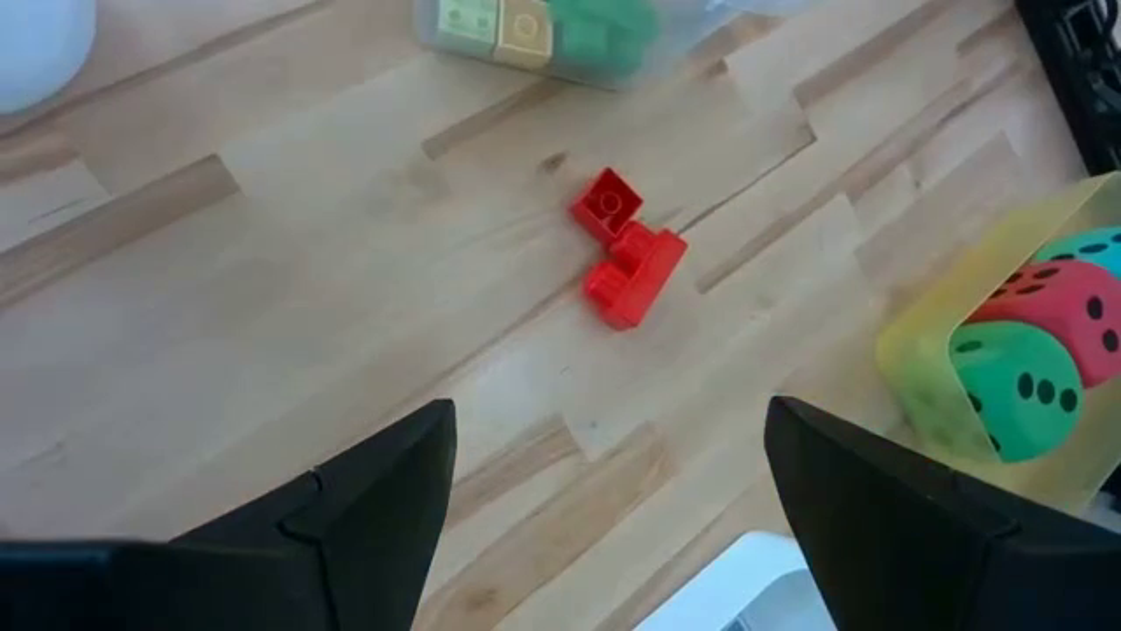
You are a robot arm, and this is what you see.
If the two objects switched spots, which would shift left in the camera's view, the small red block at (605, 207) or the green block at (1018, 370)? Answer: The green block.
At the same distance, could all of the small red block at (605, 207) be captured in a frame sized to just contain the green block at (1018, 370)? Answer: Yes.
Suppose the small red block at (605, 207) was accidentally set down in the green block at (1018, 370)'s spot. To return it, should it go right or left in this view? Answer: Left.
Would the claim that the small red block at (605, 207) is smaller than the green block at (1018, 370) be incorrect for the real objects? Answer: No.
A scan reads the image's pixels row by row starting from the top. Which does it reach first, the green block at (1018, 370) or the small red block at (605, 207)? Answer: The small red block.
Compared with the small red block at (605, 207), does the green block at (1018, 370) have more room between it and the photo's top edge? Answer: Yes.
